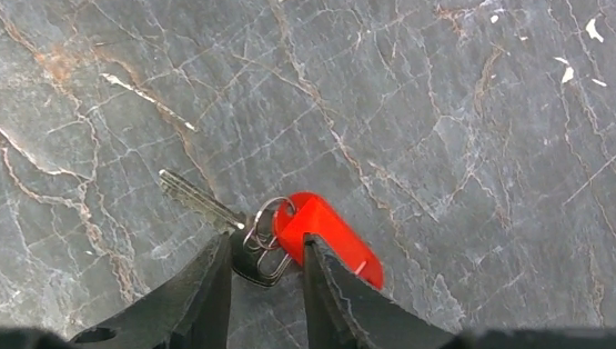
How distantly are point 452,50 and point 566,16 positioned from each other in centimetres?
6.1

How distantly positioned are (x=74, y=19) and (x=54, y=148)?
4.0 centimetres

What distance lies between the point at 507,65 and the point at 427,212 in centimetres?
7.0

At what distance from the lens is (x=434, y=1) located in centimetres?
19.0

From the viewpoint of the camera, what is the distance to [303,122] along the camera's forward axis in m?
0.169

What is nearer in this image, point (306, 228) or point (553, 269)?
point (306, 228)

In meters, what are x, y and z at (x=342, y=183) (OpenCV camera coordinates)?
(0.012, 0.003, 0.173)

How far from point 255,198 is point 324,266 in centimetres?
5.3

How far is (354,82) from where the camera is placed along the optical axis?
17.6cm

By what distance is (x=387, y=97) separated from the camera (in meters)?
0.181

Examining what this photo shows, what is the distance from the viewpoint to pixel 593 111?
216 mm

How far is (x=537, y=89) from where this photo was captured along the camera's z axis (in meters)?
0.206

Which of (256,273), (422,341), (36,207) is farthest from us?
(256,273)

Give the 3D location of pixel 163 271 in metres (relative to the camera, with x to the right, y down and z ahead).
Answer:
(-0.046, 0.031, 0.149)

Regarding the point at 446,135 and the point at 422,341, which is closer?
the point at 422,341

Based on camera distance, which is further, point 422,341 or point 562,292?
point 562,292

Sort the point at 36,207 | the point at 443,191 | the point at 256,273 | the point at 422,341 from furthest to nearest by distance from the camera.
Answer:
the point at 443,191 → the point at 256,273 → the point at 36,207 → the point at 422,341

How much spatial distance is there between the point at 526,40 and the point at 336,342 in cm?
17.4

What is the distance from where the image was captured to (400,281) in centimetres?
17.9

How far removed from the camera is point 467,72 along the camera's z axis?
0.636ft

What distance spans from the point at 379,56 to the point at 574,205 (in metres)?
0.107

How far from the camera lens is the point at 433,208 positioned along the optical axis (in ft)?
0.608

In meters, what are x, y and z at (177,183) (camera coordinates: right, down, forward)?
(-0.042, 0.003, 0.152)
